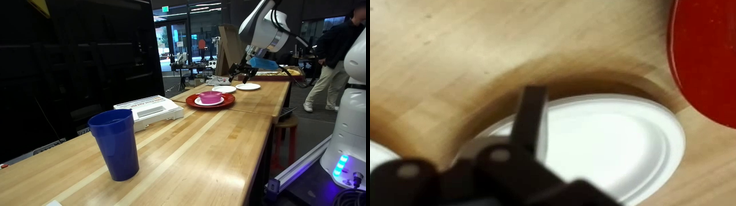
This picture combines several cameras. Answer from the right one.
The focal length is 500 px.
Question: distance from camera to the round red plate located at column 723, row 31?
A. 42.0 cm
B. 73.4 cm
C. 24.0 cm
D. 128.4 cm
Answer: C

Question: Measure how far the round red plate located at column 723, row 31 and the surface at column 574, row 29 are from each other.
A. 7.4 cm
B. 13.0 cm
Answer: A

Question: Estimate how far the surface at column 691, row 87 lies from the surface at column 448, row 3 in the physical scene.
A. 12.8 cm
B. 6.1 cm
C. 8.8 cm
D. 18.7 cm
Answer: A

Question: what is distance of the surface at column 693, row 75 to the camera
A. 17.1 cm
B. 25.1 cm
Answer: B

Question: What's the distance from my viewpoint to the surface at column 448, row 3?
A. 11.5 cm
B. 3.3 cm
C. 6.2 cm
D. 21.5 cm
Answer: D

